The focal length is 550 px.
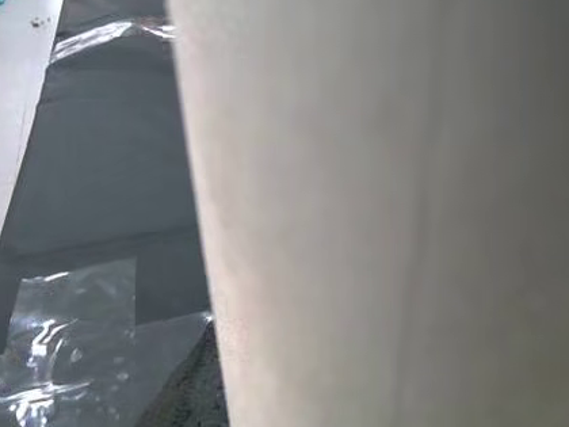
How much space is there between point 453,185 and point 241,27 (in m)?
0.02

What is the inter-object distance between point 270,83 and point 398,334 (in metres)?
0.02

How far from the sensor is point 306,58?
0.135 feet

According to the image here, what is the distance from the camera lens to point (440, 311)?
0.05 meters

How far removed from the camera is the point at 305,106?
0.140 feet

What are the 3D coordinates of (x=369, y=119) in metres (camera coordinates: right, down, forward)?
(0.006, -0.007, 0.041)

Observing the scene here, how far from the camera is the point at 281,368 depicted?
0.186 ft

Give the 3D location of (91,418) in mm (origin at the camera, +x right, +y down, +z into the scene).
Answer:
(-96, 102, 285)

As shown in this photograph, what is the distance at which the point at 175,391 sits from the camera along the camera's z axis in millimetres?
71

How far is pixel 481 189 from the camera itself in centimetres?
4.0

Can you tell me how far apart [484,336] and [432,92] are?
22 mm

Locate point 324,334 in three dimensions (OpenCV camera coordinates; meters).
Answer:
(0.004, 0.011, 0.052)

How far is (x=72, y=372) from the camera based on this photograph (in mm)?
309

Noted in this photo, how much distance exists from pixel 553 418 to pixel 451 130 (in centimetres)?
3.1

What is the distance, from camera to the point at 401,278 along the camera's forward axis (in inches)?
1.78

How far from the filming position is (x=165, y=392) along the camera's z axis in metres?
0.07
